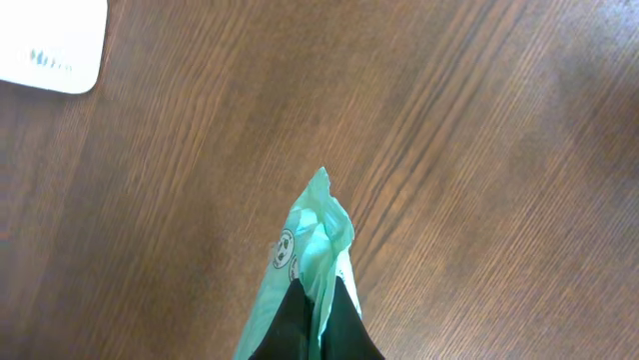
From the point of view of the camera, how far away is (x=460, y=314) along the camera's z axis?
229 mm

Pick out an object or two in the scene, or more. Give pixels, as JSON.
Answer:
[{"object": "green packet", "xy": [306, 249]}]

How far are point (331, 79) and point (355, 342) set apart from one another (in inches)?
7.85

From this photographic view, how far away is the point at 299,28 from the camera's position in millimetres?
233

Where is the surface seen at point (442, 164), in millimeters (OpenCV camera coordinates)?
(83, -11, 222)

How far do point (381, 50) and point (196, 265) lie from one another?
0.222 meters

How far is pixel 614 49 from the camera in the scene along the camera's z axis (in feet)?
0.640

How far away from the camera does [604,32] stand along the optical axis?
0.195 metres

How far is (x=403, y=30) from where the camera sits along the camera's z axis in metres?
0.219

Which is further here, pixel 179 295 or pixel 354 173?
pixel 179 295

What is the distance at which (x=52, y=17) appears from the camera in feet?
0.754

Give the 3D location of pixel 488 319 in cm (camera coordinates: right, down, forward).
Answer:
(11.8, 9.7, 22.5)

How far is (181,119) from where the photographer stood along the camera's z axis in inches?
10.23

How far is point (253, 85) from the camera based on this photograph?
24.5cm

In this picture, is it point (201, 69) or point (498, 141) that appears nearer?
point (498, 141)

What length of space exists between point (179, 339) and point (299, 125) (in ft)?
0.697

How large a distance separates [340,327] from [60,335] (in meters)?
0.370

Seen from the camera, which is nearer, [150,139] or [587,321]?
[587,321]
